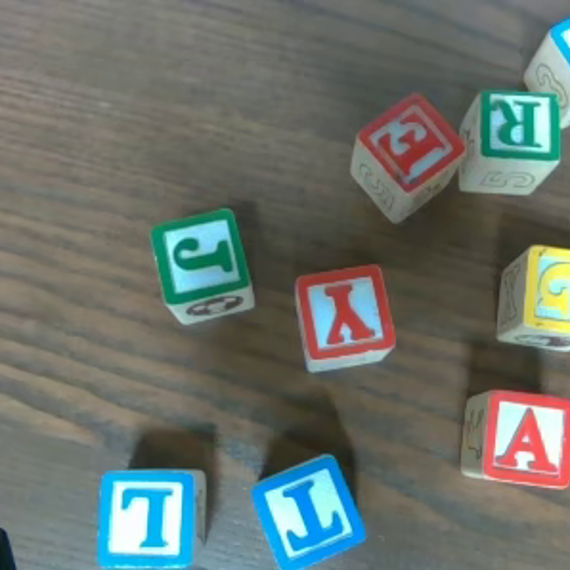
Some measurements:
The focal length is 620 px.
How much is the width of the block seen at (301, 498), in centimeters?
3.0 cm.
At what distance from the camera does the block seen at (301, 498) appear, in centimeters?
20.2 cm.
